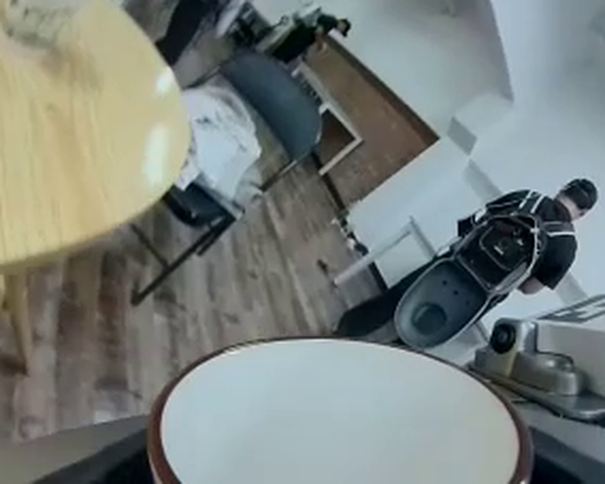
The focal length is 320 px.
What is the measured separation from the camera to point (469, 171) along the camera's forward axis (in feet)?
9.01

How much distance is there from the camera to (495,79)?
112.24 inches

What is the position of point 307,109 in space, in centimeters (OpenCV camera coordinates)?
(1.4, -47.2, 110.5)

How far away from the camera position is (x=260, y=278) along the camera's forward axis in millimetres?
1692

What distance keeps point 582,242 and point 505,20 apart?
5.998 feet

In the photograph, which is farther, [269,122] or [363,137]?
[363,137]

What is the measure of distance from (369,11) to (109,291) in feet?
16.52

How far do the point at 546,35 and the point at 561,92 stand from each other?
0.64 meters

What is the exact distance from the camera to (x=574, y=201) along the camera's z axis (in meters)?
1.21

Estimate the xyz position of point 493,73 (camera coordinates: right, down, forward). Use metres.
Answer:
(1.999, -1.843, 2.885)

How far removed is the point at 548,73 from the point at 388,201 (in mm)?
2017

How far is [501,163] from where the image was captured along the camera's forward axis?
2.56 meters

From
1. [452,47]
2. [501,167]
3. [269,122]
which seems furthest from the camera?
[452,47]

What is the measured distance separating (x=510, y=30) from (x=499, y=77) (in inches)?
23.98

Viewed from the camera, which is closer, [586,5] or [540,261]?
[540,261]

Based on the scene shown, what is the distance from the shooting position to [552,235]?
1.14 metres

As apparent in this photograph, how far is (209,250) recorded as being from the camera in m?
1.50

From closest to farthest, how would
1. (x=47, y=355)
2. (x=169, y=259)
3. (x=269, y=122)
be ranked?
(x=47, y=355) < (x=269, y=122) < (x=169, y=259)

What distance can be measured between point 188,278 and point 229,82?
75.7cm

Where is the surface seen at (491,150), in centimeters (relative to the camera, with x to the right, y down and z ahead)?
(174.1, -87.9, 265.1)

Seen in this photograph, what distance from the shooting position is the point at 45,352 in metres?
0.68

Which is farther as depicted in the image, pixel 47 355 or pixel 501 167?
pixel 501 167

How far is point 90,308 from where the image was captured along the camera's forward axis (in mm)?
861
